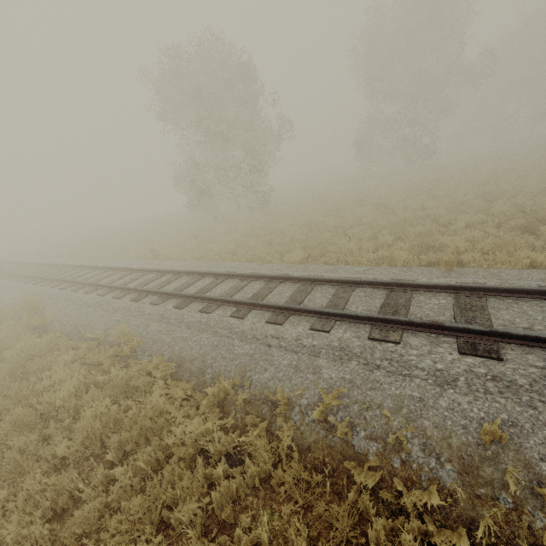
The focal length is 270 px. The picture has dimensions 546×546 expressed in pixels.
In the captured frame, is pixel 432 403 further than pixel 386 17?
No

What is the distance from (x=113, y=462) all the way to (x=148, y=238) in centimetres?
1811

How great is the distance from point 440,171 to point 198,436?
26.7 m

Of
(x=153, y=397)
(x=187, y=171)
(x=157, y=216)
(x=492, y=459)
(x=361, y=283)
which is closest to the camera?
(x=492, y=459)

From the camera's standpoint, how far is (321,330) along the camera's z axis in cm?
550

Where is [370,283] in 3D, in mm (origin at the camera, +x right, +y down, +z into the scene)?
(2400, 262, 6707)

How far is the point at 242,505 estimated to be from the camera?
11.7ft

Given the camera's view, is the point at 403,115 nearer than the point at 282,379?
No

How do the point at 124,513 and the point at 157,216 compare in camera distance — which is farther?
the point at 157,216

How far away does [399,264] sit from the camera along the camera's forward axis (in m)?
8.27

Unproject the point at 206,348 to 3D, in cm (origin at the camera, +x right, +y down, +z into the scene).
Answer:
(-146, 166, 601)

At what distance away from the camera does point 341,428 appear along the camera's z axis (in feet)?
12.3

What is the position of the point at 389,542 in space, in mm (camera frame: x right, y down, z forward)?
(1271, 2937, 2979)

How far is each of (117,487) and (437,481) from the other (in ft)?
13.5

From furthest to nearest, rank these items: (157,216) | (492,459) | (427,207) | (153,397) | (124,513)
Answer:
1. (157,216)
2. (427,207)
3. (153,397)
4. (124,513)
5. (492,459)

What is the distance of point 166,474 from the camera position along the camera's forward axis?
379cm

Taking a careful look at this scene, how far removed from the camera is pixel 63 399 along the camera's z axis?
565 centimetres

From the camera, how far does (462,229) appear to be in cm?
1077

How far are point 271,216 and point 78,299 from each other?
13.2 m

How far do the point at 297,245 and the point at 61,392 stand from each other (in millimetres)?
9222

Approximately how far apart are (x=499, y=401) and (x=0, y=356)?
12053 millimetres

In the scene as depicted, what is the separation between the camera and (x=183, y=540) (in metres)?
3.08

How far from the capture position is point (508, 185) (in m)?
14.0
